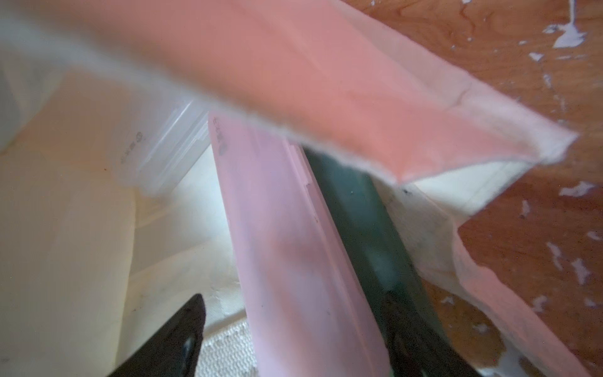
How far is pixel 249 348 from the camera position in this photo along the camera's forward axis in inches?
5.44

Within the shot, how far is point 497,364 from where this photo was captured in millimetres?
106

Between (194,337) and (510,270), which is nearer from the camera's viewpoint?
(194,337)

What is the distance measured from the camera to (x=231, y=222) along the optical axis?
130mm

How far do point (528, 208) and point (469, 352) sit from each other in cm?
7.7

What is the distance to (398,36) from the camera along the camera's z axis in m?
0.154

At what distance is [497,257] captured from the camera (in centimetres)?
11.2

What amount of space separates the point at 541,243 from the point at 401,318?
87mm

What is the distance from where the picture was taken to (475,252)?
0.383ft

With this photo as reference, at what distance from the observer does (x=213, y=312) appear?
0.510ft

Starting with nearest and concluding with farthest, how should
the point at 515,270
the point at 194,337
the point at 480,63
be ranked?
the point at 194,337 → the point at 515,270 → the point at 480,63

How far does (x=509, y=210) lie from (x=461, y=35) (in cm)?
10.7

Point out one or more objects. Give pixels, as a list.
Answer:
- dark green case [359, 212]
- translucent case [163, 153]
- pink pencil case [293, 261]

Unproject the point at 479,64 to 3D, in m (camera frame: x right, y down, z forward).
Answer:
(0.114, -0.069, 0.130)

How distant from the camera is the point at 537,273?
0.104 metres

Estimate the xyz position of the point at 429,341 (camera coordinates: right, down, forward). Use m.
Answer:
(0.044, 0.048, 0.068)
